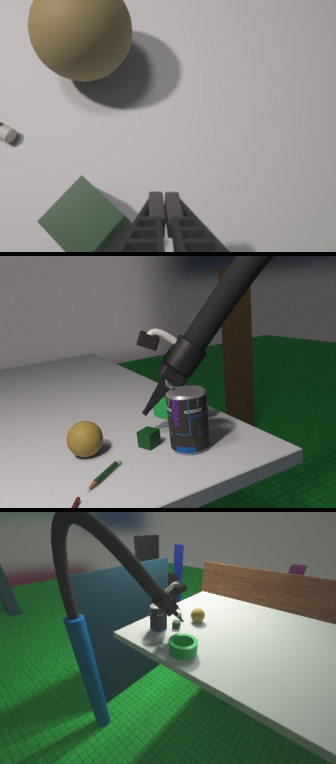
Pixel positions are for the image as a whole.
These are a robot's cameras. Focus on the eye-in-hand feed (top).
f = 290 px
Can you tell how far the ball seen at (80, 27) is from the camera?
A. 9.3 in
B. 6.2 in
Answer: B
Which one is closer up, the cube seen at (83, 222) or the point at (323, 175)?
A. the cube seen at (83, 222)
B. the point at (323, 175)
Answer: A
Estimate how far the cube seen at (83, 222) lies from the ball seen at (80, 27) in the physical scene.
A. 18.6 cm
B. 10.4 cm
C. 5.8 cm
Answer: B
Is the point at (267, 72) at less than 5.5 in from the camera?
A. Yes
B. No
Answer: B
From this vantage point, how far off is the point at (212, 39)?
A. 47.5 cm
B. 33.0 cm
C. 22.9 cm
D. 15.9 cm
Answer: C
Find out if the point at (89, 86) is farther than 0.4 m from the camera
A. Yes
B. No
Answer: B
